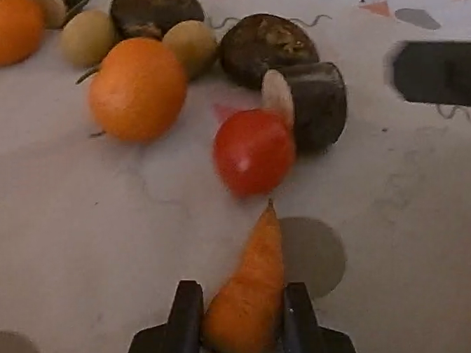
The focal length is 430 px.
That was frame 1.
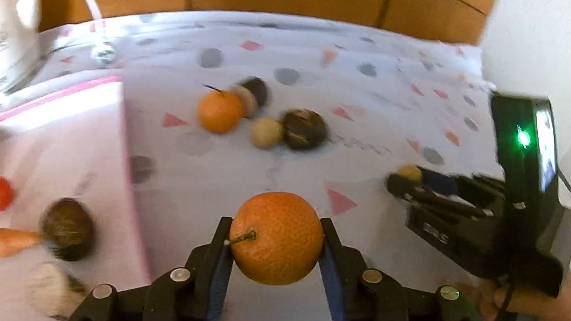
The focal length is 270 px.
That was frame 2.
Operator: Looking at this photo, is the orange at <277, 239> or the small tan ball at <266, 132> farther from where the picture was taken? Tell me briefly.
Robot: the small tan ball
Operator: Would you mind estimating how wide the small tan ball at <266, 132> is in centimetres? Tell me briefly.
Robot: Something like 3 cm.
